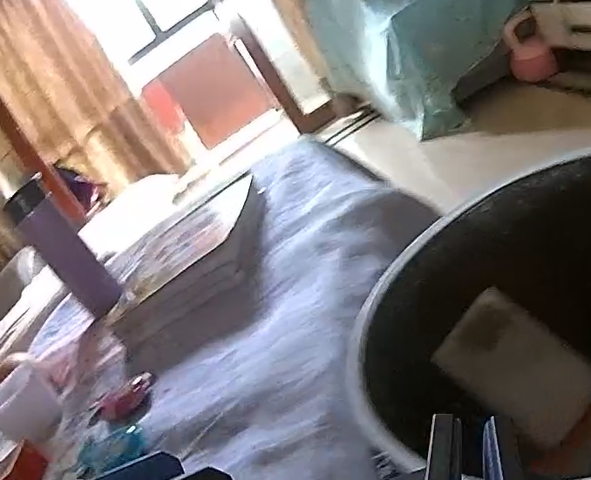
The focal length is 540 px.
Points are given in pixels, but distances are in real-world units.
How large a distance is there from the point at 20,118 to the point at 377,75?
262.0 centimetres

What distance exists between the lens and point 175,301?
45.6cm

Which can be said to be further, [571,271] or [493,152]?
[493,152]

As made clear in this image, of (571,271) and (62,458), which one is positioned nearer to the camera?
(571,271)

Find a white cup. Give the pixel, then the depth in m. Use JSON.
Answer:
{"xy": [24, 404], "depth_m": 0.459}

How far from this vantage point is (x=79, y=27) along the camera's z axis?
322.5 centimetres

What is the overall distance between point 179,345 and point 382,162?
1.52 m

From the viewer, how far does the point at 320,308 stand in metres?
0.30

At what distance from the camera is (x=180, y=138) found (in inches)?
142.70

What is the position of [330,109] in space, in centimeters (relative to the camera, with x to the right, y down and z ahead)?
(15.2, -63.8, 260.0)

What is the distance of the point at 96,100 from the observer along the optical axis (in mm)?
3377

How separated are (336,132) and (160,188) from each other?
32.07 inches

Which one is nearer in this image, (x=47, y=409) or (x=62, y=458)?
(x=62, y=458)

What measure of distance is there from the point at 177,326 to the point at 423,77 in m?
1.44

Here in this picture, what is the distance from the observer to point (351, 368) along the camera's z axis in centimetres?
21.2

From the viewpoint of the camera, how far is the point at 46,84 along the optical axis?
128.76 inches

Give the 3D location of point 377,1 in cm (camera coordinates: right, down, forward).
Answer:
(23.1, -81.6, 170.3)

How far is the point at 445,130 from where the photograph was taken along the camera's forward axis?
172.3 centimetres
